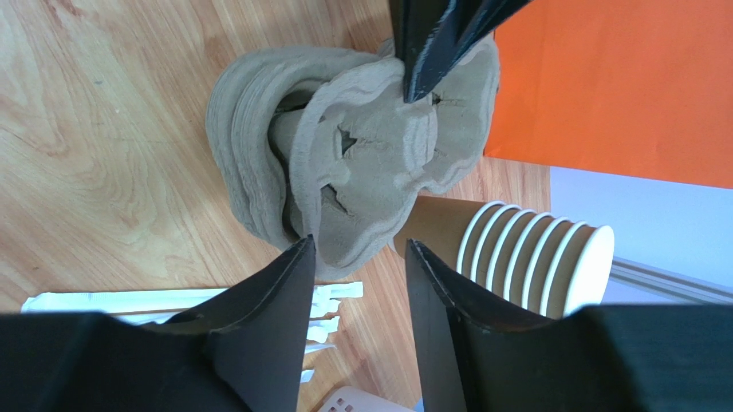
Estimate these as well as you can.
**Question:** Estimate the distance from the fingertips to the orange paper bag located at 619,86.
Options: 49.4 cm | 109.8 cm | 73.7 cm | 33.2 cm
**Answer:** 33.2 cm

